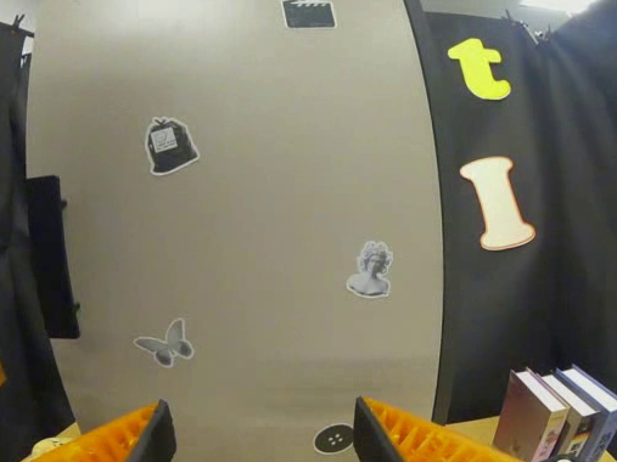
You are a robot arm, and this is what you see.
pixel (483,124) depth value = 1093 millimetres
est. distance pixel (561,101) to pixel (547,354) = 867 millimetres
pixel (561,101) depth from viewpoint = 962 millimetres
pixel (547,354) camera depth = 959 millimetres
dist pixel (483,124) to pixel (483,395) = 960 millimetres
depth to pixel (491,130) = 1090 millimetres
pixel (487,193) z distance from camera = 1098 millimetres
